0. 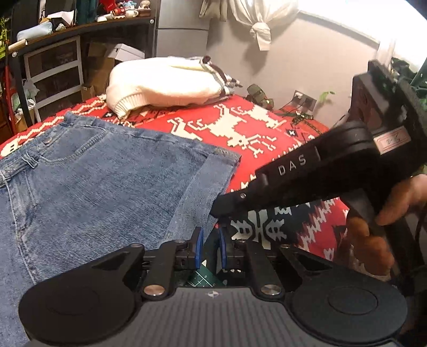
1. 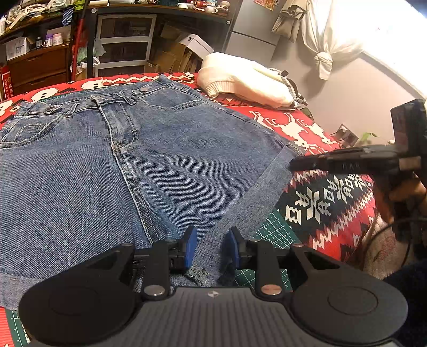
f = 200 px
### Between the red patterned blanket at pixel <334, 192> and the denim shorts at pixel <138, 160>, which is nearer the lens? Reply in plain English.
From the camera's viewpoint, the closer of the denim shorts at pixel <138, 160> and the red patterned blanket at pixel <334, 192> is the denim shorts.

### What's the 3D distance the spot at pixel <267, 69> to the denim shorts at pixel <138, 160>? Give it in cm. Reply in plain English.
Going straight from the spot at pixel <267, 69> to the denim shorts at pixel <138, 160> covers 45.7 centimeters.

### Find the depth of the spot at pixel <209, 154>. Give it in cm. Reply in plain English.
Measured from the camera, the spot at pixel <209, 154> is 24.6 centimeters away.

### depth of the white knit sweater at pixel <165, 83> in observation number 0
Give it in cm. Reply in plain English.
The picture puts the white knit sweater at pixel <165, 83> in observation number 0 at a depth of 32.8 centimeters.

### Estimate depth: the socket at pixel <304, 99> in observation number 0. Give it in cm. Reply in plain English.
The estimated depth of the socket at pixel <304, 99> in observation number 0 from the camera is 117.4 centimeters.

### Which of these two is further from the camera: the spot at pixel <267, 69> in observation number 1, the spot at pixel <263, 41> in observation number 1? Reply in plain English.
Between the spot at pixel <263, 41> in observation number 1 and the spot at pixel <267, 69> in observation number 1, the one that lies farther from the camera is the spot at pixel <263, 41> in observation number 1.

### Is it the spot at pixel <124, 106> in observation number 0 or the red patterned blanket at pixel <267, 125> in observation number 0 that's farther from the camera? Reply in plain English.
When the spot at pixel <124, 106> in observation number 0 and the red patterned blanket at pixel <267, 125> in observation number 0 are compared by camera distance, the farther is the red patterned blanket at pixel <267, 125> in observation number 0.

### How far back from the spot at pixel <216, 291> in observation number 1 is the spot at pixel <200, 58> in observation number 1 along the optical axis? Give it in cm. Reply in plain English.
The offset in depth of the spot at pixel <200, 58> in observation number 1 relative to the spot at pixel <216, 291> in observation number 1 is 123.6 centimeters.

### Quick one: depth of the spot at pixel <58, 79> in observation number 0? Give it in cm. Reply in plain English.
The z-distance from the camera to the spot at pixel <58, 79> in observation number 0 is 97.0 centimeters.

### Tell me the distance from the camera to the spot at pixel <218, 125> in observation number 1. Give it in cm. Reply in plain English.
The spot at pixel <218, 125> in observation number 1 is at a depth of 30.2 centimeters.

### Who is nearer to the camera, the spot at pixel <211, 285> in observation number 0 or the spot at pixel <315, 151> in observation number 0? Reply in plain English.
Out of the spot at pixel <211, 285> in observation number 0 and the spot at pixel <315, 151> in observation number 0, closest to the camera is the spot at pixel <315, 151> in observation number 0.

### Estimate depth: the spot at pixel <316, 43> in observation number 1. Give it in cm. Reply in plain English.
The distance between the lens and the spot at pixel <316, 43> in observation number 1 is 104.2 centimeters.

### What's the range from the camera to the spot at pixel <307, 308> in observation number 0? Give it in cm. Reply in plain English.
Measured from the camera, the spot at pixel <307, 308> in observation number 0 is 4.7 centimeters away.

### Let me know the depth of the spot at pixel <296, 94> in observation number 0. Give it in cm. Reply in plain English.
The camera is separated from the spot at pixel <296, 94> in observation number 0 by 120.2 centimeters.

